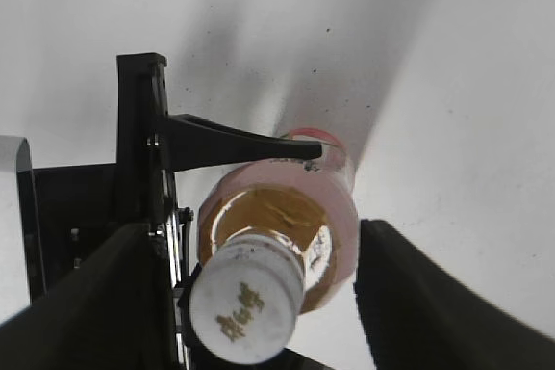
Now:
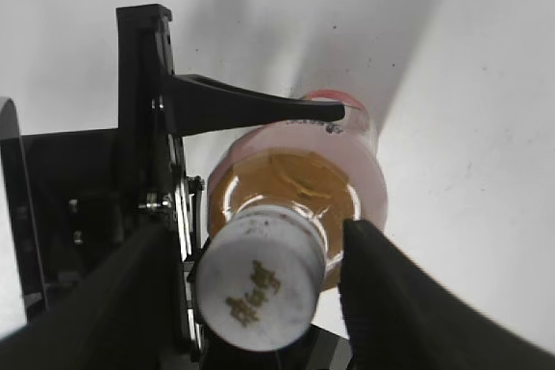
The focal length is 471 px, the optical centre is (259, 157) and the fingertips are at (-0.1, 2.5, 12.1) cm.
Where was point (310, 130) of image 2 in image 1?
[290, 168]
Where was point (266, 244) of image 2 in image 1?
[251, 269]
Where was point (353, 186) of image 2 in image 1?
[328, 218]
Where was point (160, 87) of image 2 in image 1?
[155, 126]
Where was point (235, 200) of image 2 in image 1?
[223, 231]
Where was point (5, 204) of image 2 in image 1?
[20, 233]
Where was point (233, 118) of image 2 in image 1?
[222, 155]
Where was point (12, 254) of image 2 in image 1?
[24, 277]
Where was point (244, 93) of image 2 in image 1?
[232, 133]
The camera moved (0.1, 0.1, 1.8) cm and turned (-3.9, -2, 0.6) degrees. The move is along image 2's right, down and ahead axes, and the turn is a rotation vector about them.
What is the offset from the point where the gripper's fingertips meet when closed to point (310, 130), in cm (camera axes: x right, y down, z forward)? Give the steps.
Match in image 1: (290, 168)
Lens distortion: small
Without the rotation = (290, 168) rotated by (3.9, 2, -0.6) degrees = (307, 135)
Parallax in y = 135 − 130 = 5 px, too small to triangulate
Depth ≈ 14.4 cm
Right of the camera = (x − centre x) × depth / focal length = (310 − 259) × 14.4 / 471 = 1.6 cm
Down from the camera = (y − centre y) × depth / focal length = (130 − 157) × 14.4 / 471 = -0.8 cm
From the fingertips = (right, down, depth) − fingertips = (1.6, -0.8, 14.4) − (-0.1, 2.5, 12.1) = (1.7, -3.3, 2.3) cm
Is that point where the fingertips would close? no
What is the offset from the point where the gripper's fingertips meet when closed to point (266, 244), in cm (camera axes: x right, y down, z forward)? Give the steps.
Match in image 1: (251, 269)
Lens distortion: small
Without the rotation = (251, 269) rotated by (3.9, 2, -0.6) degrees = (268, 236)
Parallax in y = 236 − 244 = -8 px, too small to triangulate
Depth ≈ 9.7 cm
Right of the camera = (x − centre x) × depth / focal length = (266 − 259) × 9.7 / 471 = 0.1 cm
Down from the camera = (y − centre y) × depth / focal length = (244 − 157) × 9.7 / 471 = 1.8 cm
From the fingertips = (right, down, depth) − fingertips = (0.1, 1.8, 9.7) − (-0.1, 2.5, 12.1) = (0.2, -0.7, -2.4) cm
Is that point where the fingertips would close? maybe
